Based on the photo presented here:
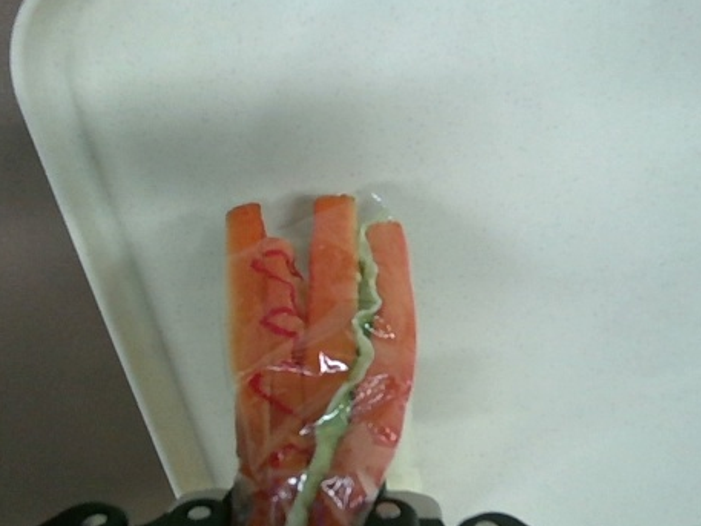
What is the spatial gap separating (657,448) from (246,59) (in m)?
0.209

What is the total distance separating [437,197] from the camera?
0.194 m

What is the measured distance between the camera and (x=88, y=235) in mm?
195

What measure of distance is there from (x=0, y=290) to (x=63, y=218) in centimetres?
3.7

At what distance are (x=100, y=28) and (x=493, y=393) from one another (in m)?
0.177

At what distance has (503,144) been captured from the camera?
18.8 centimetres

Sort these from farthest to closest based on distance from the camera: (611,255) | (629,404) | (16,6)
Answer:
(629,404) > (611,255) > (16,6)

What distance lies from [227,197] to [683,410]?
18.7 cm

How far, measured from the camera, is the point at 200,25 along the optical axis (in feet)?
0.577

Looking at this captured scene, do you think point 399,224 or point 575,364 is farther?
point 575,364

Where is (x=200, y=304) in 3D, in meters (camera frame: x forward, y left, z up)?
(0.207, 0.052, -0.014)

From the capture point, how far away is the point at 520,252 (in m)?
0.200

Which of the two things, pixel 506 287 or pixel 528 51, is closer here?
pixel 528 51

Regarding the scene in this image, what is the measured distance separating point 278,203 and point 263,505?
0.100 meters

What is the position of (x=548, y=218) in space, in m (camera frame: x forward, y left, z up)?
(0.196, -0.066, 0.015)

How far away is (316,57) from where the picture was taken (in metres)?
0.179

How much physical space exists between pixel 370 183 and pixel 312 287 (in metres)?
0.045

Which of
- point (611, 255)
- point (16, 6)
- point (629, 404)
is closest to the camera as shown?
point (16, 6)

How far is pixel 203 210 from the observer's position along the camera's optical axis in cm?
19.5

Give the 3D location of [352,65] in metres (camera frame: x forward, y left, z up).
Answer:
(0.180, -0.001, 0.059)

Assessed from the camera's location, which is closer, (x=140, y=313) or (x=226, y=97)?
(x=226, y=97)

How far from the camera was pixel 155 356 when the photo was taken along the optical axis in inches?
8.41

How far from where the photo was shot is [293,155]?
0.620ft
